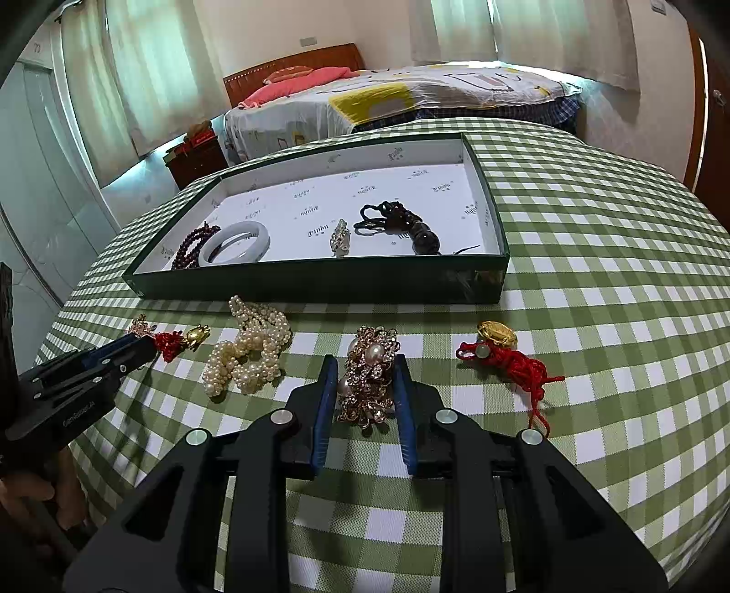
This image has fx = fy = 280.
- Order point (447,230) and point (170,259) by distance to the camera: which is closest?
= point (447,230)
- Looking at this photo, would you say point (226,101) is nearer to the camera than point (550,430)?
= Nope
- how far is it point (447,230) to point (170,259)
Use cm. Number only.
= 29.6
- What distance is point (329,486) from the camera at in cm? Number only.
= 9.6
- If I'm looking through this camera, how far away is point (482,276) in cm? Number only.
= 12.8
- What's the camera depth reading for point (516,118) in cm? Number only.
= 77.9
